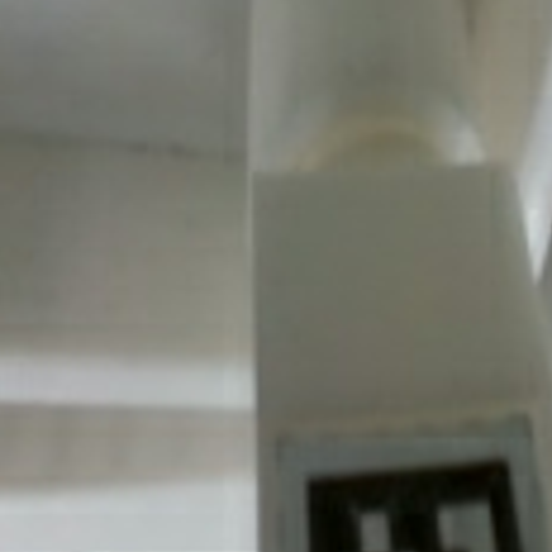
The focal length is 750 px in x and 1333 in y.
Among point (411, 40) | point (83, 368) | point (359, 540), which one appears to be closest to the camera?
point (359, 540)

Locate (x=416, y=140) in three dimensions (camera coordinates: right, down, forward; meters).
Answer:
(0.017, -0.009, 0.092)

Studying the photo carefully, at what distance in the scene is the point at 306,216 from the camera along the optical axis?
0.267 feet

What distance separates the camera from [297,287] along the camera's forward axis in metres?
0.08

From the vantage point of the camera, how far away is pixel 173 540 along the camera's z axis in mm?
141

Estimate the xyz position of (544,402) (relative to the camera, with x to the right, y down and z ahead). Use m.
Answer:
(0.027, 0.007, 0.073)

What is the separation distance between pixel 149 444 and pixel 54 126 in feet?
0.11

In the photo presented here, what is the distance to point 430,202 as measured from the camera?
82mm

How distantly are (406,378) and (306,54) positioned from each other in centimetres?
3.4

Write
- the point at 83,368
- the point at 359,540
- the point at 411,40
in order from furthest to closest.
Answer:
the point at 83,368, the point at 411,40, the point at 359,540

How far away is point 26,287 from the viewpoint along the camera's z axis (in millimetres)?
124

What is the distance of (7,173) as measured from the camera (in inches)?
5.15

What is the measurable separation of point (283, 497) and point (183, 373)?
54 mm

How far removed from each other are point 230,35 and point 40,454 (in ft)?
0.17

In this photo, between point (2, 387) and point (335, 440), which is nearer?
point (335, 440)

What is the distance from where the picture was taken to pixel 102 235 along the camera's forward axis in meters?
0.13

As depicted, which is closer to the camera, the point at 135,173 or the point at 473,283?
the point at 473,283

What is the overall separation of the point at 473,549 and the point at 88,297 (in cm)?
7.5

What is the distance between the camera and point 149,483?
132 mm

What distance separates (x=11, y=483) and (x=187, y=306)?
0.04 metres

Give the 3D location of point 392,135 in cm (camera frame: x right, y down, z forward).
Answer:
(1.4, -1.0, 9.2)

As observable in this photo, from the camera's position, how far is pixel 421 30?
97 millimetres

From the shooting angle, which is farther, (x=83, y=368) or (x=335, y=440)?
(x=83, y=368)
